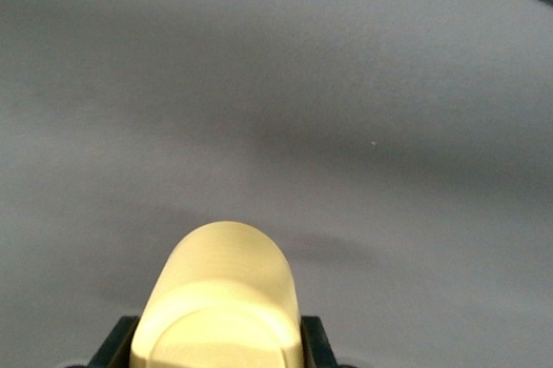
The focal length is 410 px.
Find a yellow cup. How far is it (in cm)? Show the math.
Position in the image: (218, 353)
Edges: (135, 334), (300, 334)
Span in pixels = 300 - 135 = 165 px
Physical span ~ 5.2 cm
Depth = focal length * physical span / span in pixels = 410 * 5.2 / 165 = 12.9 cm
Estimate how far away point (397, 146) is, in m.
0.291
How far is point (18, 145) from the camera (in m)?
0.311
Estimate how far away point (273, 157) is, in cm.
29.8
